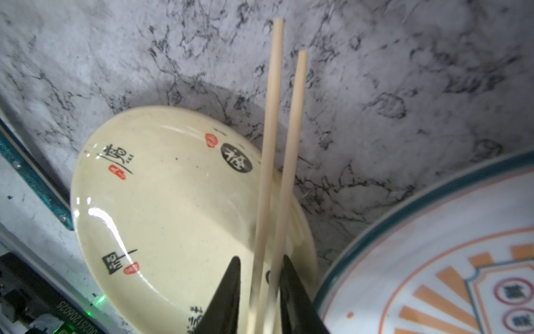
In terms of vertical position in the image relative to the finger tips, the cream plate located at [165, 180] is further up.
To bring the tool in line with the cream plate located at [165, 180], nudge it left.
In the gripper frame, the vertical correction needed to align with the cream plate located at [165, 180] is 3 cm up.
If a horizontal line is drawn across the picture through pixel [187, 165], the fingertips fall below it.
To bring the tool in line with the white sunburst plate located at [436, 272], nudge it right.
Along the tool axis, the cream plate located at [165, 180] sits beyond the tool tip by 3 cm.
